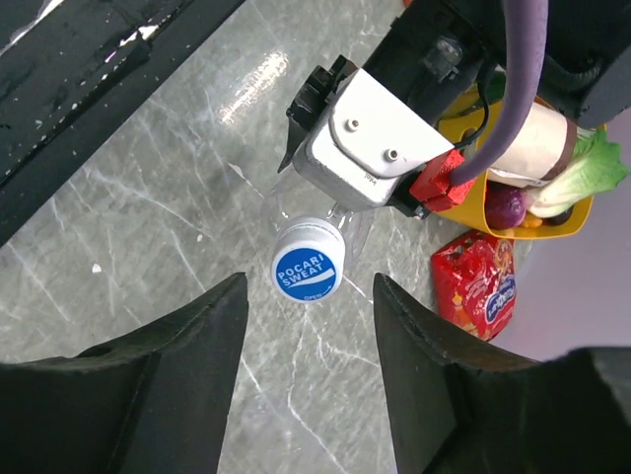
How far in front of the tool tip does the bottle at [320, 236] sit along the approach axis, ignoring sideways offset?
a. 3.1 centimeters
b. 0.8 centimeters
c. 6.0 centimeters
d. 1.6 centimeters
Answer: a
